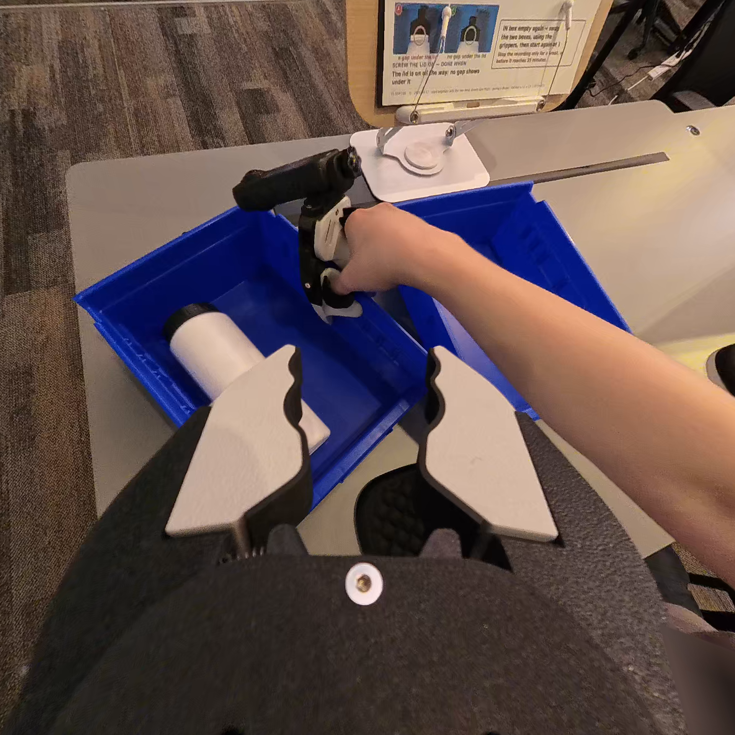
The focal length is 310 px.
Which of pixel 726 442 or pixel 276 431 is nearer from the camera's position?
pixel 276 431

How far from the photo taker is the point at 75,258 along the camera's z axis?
405 millimetres

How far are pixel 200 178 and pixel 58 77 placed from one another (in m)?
1.948

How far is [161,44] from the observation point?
166.5 cm

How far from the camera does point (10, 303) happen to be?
1097 millimetres

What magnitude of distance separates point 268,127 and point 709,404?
6.455 ft

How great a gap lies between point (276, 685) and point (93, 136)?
6.965 ft

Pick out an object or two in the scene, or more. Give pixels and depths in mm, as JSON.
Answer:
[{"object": "grey table", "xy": [159, 187], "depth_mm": 462}, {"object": "instruction sheet", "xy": [469, 51], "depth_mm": 360}, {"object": "white bottle", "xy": [214, 354], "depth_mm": 325}, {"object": "black lid", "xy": [191, 314], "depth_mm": 334}]

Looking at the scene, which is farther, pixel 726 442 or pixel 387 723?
pixel 726 442

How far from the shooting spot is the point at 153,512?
2.47 inches

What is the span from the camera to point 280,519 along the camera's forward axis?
6.9 cm

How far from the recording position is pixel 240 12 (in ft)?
6.063

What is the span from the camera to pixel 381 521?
335mm

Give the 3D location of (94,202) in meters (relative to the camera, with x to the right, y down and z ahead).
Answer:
(-0.387, -0.234, 0.438)

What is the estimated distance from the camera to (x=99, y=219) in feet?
1.409

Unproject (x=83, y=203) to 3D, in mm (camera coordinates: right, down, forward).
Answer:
(-400, -230, 434)

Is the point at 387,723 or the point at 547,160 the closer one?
the point at 387,723

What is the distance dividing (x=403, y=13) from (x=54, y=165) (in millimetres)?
1771
